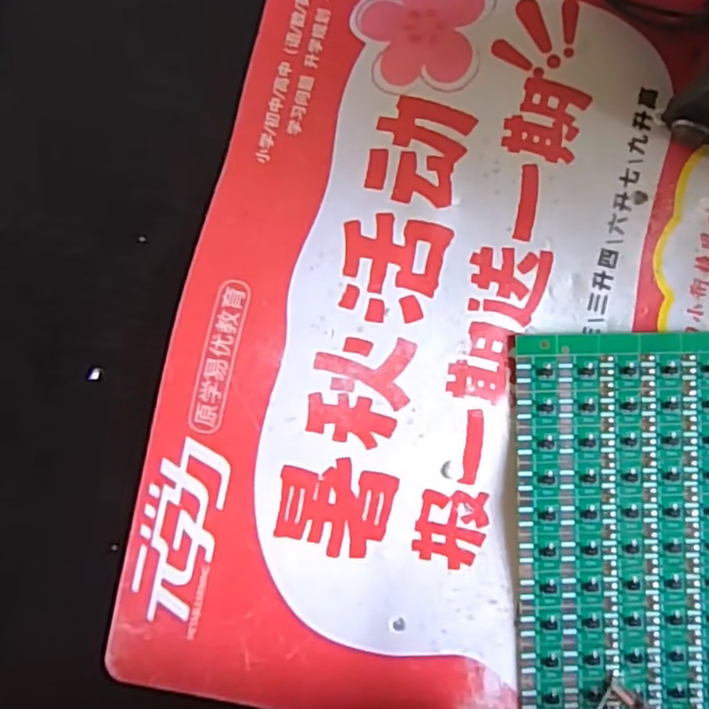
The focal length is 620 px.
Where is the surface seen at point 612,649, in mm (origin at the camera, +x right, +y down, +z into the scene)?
(62, 70, 154)

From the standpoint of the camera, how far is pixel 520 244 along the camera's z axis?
146 mm

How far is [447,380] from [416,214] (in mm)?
40

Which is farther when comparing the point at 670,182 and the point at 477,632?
the point at 477,632

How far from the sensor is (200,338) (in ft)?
0.503

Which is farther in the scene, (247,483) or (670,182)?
(247,483)

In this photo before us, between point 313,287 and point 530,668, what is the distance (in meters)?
0.104

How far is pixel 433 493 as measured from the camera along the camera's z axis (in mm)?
157

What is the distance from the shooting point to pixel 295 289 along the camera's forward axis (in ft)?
0.491

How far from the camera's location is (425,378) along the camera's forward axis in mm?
150

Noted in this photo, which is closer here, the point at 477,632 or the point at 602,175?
the point at 602,175

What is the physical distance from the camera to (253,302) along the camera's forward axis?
151mm

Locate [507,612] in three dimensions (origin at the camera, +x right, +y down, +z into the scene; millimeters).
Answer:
(37, 60, 157)

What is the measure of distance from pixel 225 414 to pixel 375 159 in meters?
0.070

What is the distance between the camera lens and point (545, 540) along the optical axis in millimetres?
152

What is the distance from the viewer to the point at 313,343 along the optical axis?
15.0 cm

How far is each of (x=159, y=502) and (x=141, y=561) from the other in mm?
15

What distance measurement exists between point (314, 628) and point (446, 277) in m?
0.090

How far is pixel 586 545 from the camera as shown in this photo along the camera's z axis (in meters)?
0.151

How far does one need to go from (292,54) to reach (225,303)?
0.206 feet

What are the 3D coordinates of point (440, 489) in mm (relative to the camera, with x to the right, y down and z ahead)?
(21, 31, 156)
